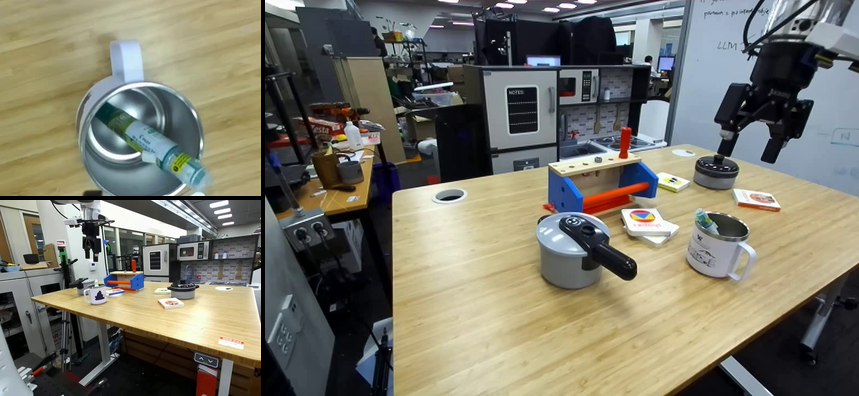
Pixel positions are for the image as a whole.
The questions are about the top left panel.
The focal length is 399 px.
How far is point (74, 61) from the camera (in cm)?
34.8
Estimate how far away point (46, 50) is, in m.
0.34
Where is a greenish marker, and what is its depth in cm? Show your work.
Location: (150, 141)
Edge pixels: (143, 161), (160, 133)
Apparent span = √((160 - 143)² + (161 - 133)²) = 33 px
Actual span ≈ 2.4 cm
Distance from the camera = focal length · actual span / apparent span = 399 · 2.4 / 33 = 29.0 cm
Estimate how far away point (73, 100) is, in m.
0.36
